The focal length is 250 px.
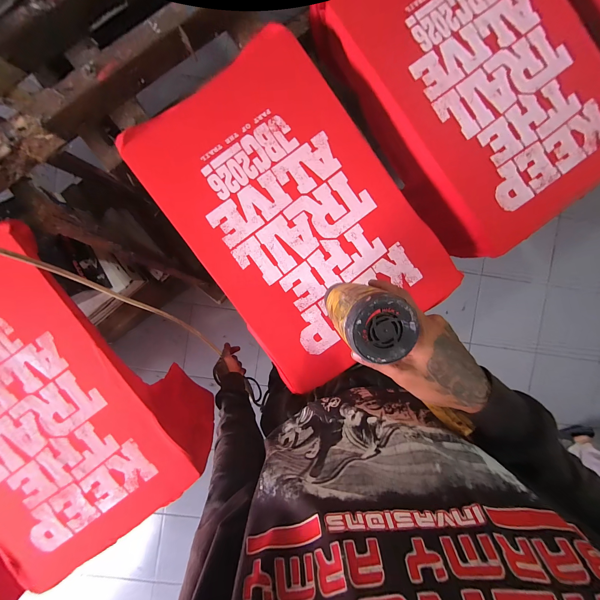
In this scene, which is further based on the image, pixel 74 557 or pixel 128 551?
pixel 128 551

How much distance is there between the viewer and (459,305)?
1387mm

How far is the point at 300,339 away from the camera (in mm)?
511

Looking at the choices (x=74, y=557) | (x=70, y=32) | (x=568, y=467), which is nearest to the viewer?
(x=568, y=467)

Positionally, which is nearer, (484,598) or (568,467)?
(484,598)

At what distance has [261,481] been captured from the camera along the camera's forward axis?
0.265 m

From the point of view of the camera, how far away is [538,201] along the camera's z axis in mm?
503

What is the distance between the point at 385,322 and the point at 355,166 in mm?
377

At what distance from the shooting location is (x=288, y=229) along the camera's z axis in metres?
0.498

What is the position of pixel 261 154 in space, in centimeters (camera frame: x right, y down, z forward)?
(-7.3, -28.1, 48.7)

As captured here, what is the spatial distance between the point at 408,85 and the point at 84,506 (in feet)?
3.395

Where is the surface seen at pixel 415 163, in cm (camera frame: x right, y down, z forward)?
(24.4, -28.8, 53.2)

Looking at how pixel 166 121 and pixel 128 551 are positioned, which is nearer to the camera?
pixel 166 121

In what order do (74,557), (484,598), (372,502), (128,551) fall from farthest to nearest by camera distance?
1. (128,551)
2. (74,557)
3. (372,502)
4. (484,598)

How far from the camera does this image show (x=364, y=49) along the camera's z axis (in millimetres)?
491

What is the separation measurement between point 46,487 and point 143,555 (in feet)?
5.122

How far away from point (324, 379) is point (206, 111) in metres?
0.566

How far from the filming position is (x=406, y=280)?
1.679 ft

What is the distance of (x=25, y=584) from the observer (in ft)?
1.644

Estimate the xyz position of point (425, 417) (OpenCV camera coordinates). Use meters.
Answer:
(0.155, 0.145, 0.312)

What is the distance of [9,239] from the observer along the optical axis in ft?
1.539

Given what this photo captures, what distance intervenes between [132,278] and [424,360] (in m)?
1.070

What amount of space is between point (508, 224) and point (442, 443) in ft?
1.542
